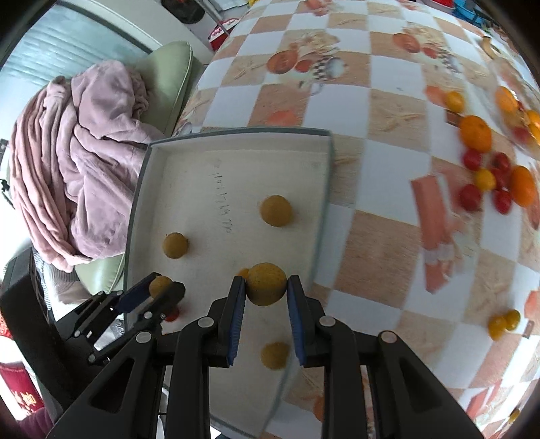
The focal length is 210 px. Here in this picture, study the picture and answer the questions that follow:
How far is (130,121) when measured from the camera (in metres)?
0.365

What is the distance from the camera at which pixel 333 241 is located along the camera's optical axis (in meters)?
0.160

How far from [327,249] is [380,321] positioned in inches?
2.96

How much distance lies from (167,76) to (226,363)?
0.751m

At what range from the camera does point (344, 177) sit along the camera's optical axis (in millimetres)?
161

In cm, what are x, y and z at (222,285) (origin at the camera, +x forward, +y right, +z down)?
(19.0, -4.0, 5.2)

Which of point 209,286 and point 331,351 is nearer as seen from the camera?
point 331,351

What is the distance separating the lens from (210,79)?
0.236m

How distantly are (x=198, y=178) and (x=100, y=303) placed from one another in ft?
0.557

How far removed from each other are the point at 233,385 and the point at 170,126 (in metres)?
0.699

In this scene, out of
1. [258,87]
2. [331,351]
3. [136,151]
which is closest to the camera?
[331,351]

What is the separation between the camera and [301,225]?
168mm

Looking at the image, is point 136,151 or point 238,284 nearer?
point 238,284

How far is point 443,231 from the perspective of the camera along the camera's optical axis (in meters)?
0.121

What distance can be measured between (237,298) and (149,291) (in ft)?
0.436

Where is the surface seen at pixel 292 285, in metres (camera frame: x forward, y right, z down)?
(0.109, 0.015, 0.029)

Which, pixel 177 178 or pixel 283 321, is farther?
pixel 177 178

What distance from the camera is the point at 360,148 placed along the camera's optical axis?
0.157 metres

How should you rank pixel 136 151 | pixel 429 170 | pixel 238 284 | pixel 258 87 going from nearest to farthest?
pixel 238 284
pixel 429 170
pixel 258 87
pixel 136 151

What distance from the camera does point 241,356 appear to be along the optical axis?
0.177 meters

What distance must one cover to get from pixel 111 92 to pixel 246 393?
0.674 m

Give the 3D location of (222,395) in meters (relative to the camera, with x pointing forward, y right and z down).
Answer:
(0.182, -0.049, 0.191)

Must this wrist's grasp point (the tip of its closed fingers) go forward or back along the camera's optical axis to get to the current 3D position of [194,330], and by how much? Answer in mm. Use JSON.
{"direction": "back", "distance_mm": 60}

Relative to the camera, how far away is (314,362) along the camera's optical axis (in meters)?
0.063

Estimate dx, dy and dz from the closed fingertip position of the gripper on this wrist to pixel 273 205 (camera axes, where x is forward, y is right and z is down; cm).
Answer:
(2.8, 0.6, -5.5)

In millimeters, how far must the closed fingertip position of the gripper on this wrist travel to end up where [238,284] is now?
27

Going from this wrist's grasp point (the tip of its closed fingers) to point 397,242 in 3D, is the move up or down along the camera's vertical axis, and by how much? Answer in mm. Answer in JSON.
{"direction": "up", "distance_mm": 27}
